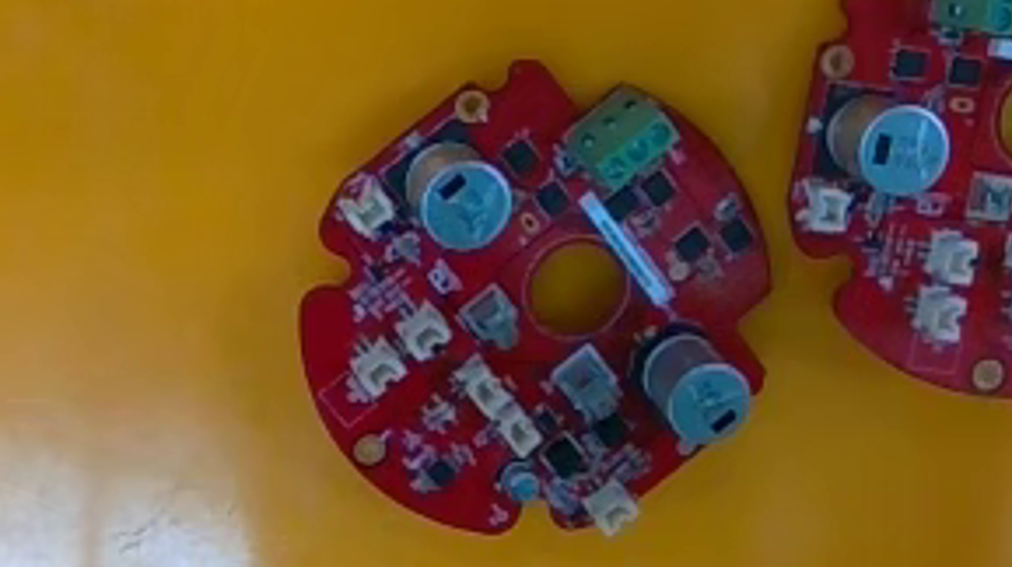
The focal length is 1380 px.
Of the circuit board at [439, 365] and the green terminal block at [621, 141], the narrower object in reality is the green terminal block.
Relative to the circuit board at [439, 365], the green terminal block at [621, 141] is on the right in the image.
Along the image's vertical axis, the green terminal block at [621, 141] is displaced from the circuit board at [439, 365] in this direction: up.
